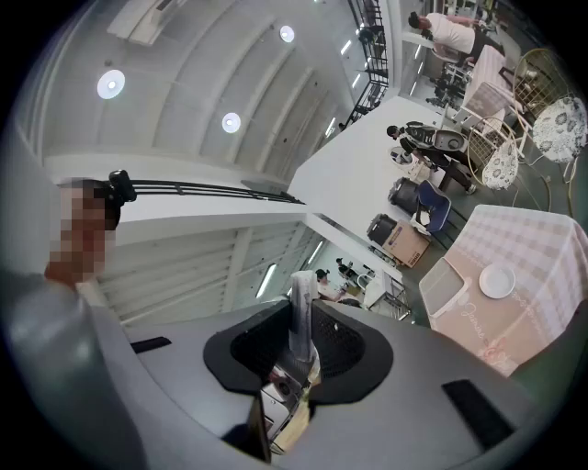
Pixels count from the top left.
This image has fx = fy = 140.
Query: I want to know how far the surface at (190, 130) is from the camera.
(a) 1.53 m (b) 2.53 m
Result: b
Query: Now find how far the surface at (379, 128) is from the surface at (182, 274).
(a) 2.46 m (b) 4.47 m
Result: b
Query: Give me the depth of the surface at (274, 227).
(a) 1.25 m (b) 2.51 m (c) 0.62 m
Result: b
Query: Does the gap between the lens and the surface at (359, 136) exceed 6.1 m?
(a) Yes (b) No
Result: b
